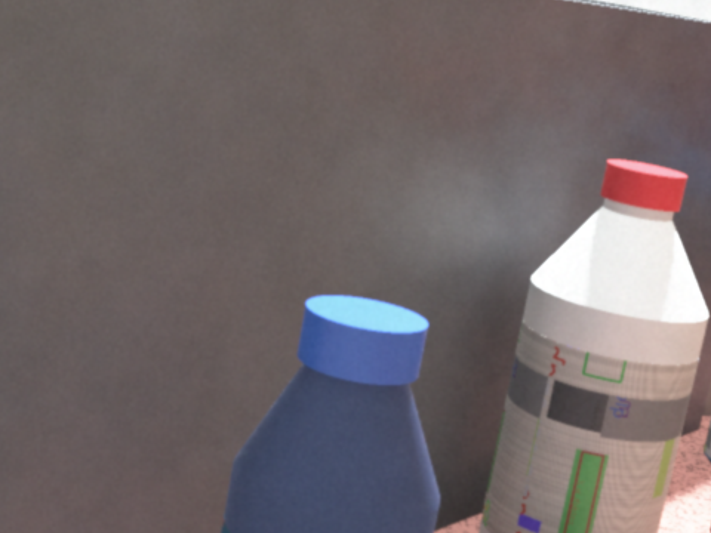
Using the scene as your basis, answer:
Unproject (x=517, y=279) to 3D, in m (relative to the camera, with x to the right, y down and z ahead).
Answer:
(0.066, 0.005, 0.613)

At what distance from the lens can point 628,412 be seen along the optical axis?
1.798 feet

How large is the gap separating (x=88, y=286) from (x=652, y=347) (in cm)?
22.6

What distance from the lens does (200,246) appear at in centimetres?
44.6

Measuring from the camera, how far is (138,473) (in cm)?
45.0

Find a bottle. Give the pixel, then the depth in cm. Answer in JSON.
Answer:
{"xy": [600, 390], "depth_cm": 54.7}

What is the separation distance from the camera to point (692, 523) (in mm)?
679

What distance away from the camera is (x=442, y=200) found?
0.549 meters

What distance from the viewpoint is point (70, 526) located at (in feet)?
1.417

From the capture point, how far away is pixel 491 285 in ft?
1.956

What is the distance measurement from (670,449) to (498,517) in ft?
0.231

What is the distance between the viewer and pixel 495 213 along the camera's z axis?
22.98 inches

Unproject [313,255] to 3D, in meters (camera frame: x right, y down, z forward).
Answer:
(-0.014, -0.004, 0.493)
